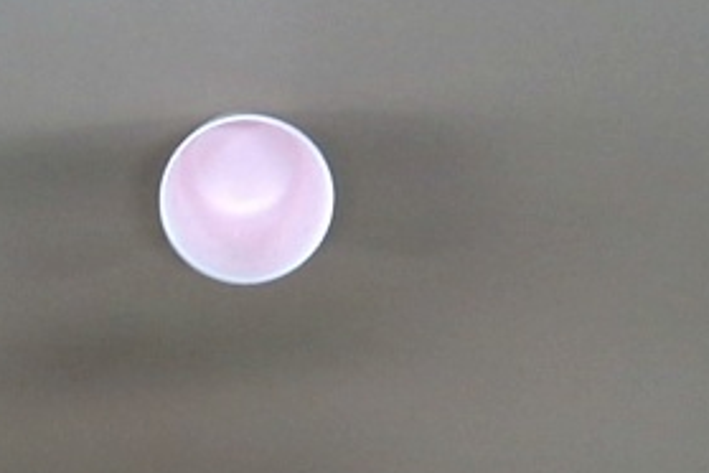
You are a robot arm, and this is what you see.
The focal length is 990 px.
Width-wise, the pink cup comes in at 8.8 cm.
